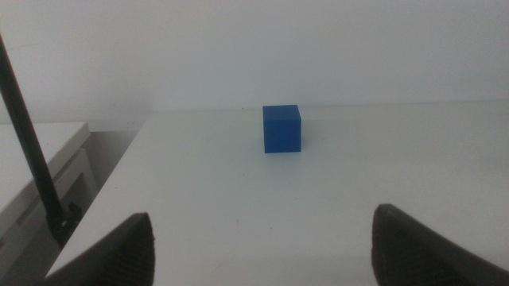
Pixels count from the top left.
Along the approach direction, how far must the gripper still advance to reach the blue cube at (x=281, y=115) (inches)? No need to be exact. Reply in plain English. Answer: The approach-axis offset between the TCP and the blue cube at (x=281, y=115) is 15 in.
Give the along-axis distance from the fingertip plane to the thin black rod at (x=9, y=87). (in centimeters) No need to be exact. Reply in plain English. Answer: Along the tool axis, the thin black rod at (x=9, y=87) sits beyond the tool tip by 32 cm.
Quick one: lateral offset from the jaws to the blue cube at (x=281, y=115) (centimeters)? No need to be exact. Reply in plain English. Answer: For the fingers to line up with the blue cube at (x=281, y=115), the hand should shift 3 cm right.
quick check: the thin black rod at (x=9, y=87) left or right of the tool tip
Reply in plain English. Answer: Measured against the claw, the thin black rod at (x=9, y=87) lies left.
